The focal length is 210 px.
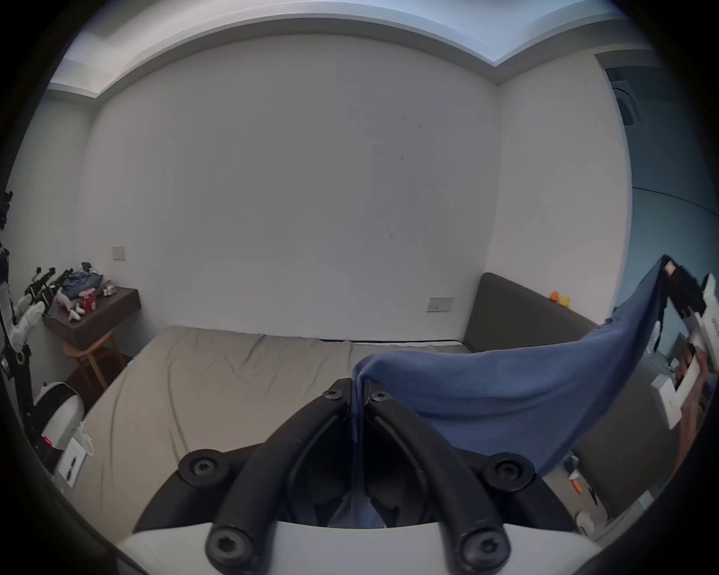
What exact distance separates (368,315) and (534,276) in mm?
926

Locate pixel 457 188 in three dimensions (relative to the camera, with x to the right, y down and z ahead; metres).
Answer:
(0.547, -0.562, 1.027)

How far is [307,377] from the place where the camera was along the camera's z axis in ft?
2.906

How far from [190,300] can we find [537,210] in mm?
1976

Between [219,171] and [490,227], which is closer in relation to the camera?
[219,171]

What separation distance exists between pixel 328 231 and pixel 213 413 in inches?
37.25

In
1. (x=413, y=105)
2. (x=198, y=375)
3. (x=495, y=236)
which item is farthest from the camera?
(x=495, y=236)

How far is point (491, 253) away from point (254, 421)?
4.920 feet

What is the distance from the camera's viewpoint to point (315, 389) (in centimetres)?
82.8

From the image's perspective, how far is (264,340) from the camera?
3.577ft

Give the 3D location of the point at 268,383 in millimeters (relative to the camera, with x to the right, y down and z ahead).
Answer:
(-392, 411, 805)

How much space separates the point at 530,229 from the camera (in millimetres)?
854

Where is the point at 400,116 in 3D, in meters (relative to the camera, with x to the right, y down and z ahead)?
(0.213, -0.895, 0.857)

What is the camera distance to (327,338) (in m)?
1.203

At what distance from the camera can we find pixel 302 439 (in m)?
0.057

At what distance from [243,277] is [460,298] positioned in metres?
1.279

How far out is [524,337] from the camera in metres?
0.811

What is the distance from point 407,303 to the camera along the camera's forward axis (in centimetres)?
120.9

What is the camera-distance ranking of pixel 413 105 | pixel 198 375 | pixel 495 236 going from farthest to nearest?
1. pixel 495 236
2. pixel 413 105
3. pixel 198 375

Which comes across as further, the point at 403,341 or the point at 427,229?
the point at 403,341

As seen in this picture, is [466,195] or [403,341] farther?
[403,341]

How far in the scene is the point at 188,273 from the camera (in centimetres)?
95.0

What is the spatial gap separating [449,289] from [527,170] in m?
0.860
